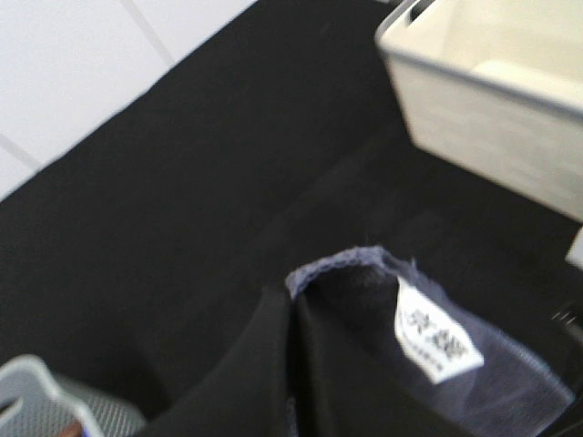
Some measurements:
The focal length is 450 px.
which farther the surface at column 403, row 150 or the surface at column 452, row 243 ... the surface at column 403, row 150
closer to camera (the surface at column 192, row 170 vs the surface at column 246, row 410) ... the surface at column 246, row 410
d(the surface at column 403, row 150, the surface at column 246, row 410) ... 0.687 m
Euclidean the surface at column 262, row 86–the surface at column 452, row 243 ... 0.515 m
range to the surface at column 18, row 149 ... 0.932 m
farther of the surface at column 262, row 86 and the surface at column 521, row 171 ... the surface at column 262, row 86
true distance the surface at column 192, row 170 to the surface at column 521, row 171 ... 0.555 m
